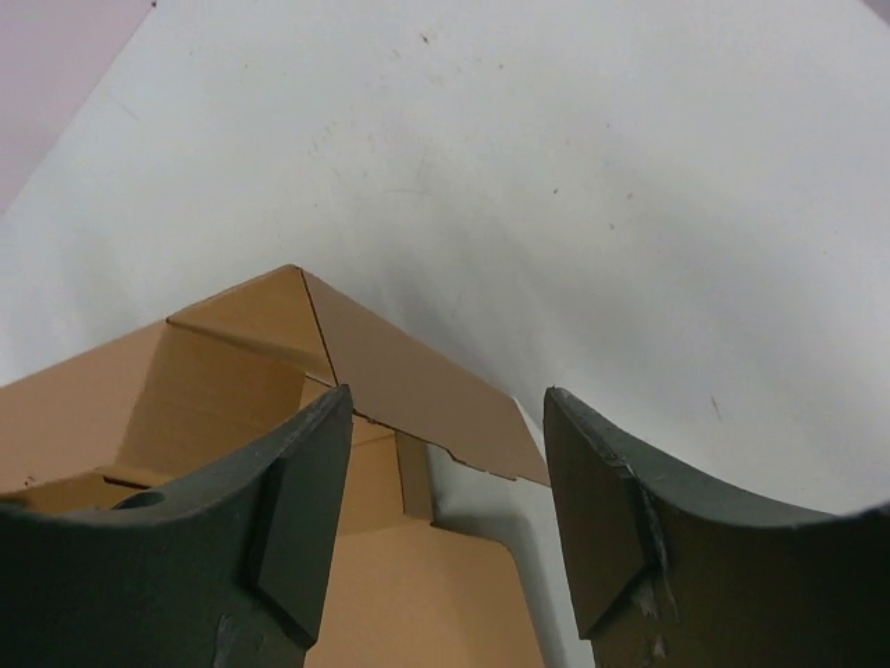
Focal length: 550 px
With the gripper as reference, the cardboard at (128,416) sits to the left.
